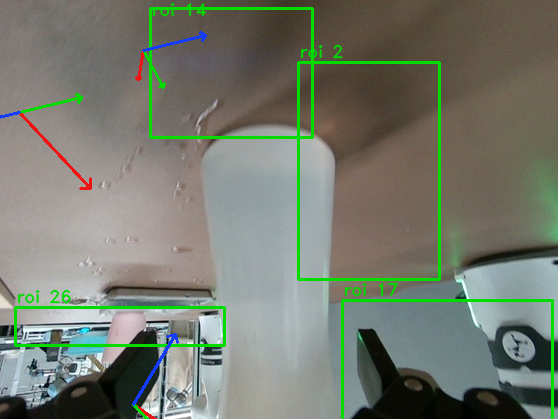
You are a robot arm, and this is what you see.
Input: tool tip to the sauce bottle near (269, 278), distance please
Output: 3.3 centimetres.
